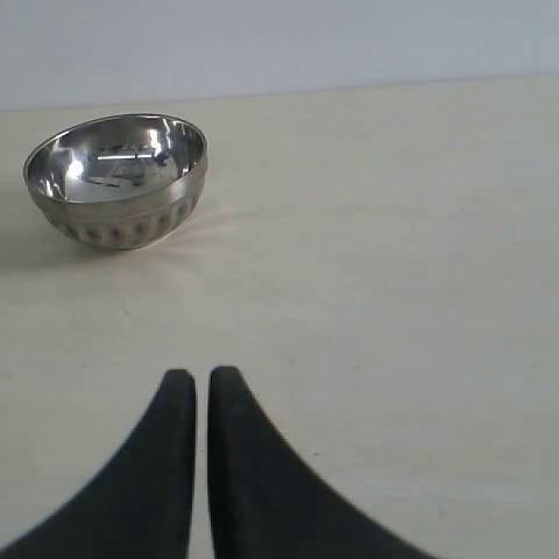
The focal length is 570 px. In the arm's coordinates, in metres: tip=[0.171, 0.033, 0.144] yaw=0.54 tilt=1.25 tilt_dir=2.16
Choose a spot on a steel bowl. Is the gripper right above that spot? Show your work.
Steel bowl: at (115, 181)
Spot straight below the gripper: below the picture
Gap right in the picture ≈ -0.088 m
Gap up in the picture ≈ 0.337 m
Picture right, in the arm's axes = (cos(yaw), sin(yaw)) = (cos(0.54), sin(0.54)) = (0.858, 0.514)
Picture up, in the arm's axes = (-sin(yaw), cos(yaw)) = (-0.514, 0.858)
Move = gap right × picture right + gap up × picture up = -0.088 × (0.858, 0.514) + 0.337 × (-0.514, 0.858) = (-0.249, 0.244) m
Goal = tip + move = (0.171, 0.033) + (-0.249, 0.244) = (-0.078, 0.277) m
Distance to move = √((-0.249)² + 0.244²) = 0.349 m
Lined up (within 0.02 m)? 0.349 ≥ 0.02, so no
